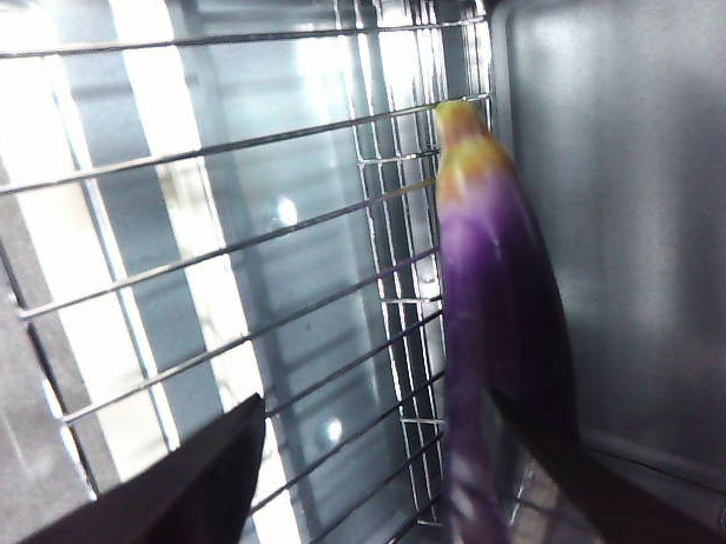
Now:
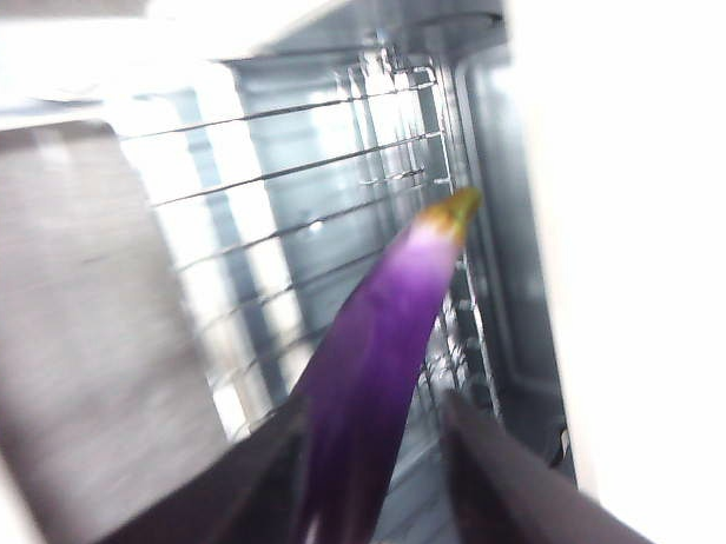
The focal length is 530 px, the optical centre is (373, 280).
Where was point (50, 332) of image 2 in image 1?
out of view
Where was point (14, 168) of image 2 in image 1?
out of view
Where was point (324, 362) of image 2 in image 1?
moved
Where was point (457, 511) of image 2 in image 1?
on the gripper
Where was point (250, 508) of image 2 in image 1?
on the gripper
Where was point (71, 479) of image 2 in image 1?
out of view
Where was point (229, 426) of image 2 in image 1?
hidden
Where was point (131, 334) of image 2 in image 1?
out of view
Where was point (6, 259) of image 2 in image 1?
out of view
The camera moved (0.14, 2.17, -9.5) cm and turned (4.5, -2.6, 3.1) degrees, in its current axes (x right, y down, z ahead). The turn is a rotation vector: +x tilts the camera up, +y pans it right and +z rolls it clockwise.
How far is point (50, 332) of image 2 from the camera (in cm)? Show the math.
In image 1: out of view, so can't triangulate
Depth by eye ≈ 22.6 cm
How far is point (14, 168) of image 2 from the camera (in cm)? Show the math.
In image 1: out of view, so can't triangulate
Depth by eye ≈ 21.5 cm
